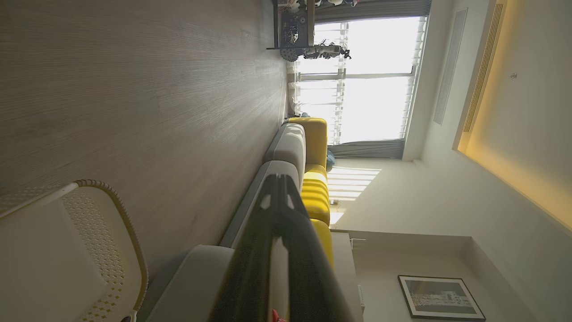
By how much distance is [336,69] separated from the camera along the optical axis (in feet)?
12.682

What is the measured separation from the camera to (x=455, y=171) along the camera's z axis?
3.248m

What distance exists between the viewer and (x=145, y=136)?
2.097 feet

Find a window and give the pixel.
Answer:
(371, 89)

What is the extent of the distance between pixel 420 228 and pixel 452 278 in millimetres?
575

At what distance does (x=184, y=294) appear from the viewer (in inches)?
21.78

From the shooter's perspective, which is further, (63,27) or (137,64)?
(137,64)

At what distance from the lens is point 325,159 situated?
3253 mm

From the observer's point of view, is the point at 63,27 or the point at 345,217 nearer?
the point at 63,27

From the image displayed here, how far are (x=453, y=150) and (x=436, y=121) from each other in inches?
27.91

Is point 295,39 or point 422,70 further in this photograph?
point 422,70

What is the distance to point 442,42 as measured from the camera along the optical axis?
3495mm

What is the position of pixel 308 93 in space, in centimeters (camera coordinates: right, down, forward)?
(45.3, -113.8, 403.8)

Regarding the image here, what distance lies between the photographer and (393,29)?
3.563 metres

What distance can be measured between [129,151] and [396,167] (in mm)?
4252

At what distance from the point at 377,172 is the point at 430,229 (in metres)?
1.379

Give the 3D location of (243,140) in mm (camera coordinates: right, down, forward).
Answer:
(-286, -105, 1549)

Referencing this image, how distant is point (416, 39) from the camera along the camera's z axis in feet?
11.848
